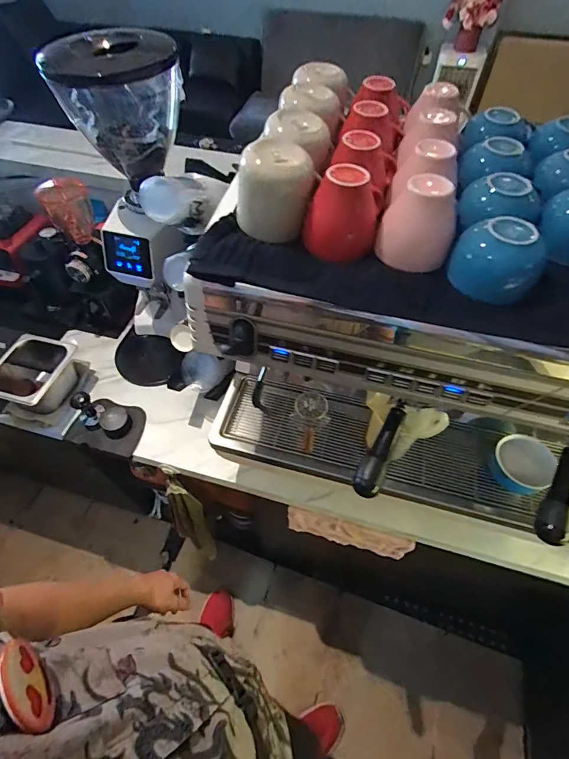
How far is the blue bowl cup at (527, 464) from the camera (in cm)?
63.4
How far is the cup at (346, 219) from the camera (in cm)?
44.0
